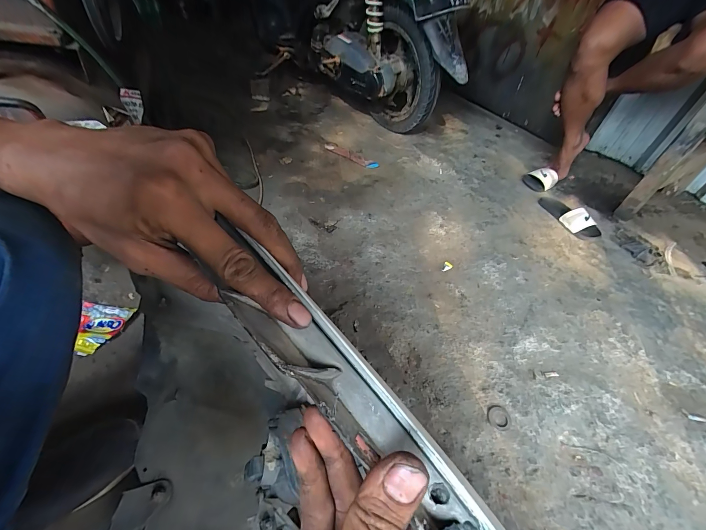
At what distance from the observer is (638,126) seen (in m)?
1.38

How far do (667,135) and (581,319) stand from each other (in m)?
1.13

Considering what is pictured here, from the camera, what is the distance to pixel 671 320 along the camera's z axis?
819 mm

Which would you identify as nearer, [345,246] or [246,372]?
[246,372]

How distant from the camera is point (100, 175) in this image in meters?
0.16

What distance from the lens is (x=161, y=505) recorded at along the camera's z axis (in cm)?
45.3

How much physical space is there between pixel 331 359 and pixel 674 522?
0.75 meters

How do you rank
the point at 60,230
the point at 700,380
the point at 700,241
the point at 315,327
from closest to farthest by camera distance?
the point at 315,327, the point at 60,230, the point at 700,380, the point at 700,241

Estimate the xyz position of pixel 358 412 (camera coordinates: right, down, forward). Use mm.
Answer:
(3, 79, 167)

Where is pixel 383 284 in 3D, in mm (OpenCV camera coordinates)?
(81, 52, 829)

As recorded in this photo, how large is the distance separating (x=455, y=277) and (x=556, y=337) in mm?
281

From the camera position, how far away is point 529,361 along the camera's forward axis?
2.337ft

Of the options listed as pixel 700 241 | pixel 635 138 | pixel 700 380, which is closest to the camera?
pixel 700 380

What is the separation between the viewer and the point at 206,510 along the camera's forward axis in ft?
1.52

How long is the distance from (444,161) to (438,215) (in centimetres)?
40.6

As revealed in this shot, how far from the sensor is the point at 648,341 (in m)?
0.77

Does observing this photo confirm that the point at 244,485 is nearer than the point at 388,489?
No

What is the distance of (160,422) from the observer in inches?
20.19

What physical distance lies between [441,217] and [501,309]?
1.320 feet

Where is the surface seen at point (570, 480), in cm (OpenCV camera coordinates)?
(38.1, 37.8, 54.3)

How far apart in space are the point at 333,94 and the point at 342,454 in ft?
6.18

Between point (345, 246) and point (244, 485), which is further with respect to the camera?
point (345, 246)

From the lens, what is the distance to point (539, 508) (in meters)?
0.51
